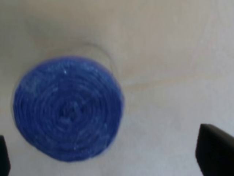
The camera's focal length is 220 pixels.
Need the closer of point (199,112) and point (58,5) to the camera. That's point (58,5).
What's the depth to point (66,31)? Somewhere near 22.6 cm.
How far is point (226,75) from me, looking through this camera? That's 24.8 cm.
Quick one: depth of point (100,24)? Its depth is about 22.7 cm.
How far is point (149,122) from where the picture was taken? About 25.6 cm.
What depth does the camera see point (155,63) at? I'd estimate 24.0 cm.
How far apart, point to point, are point (226,75) and point (58,5)? ~19.0 cm
